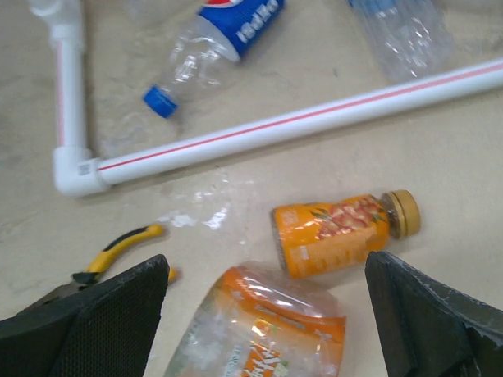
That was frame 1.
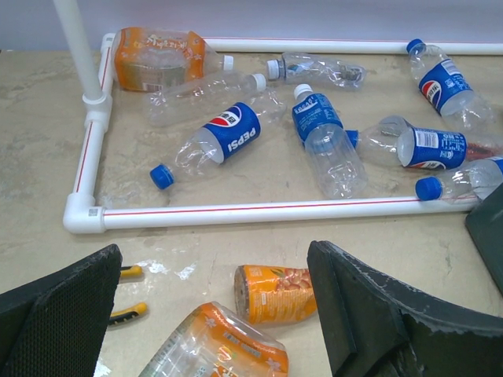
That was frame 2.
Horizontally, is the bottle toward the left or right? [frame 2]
Right
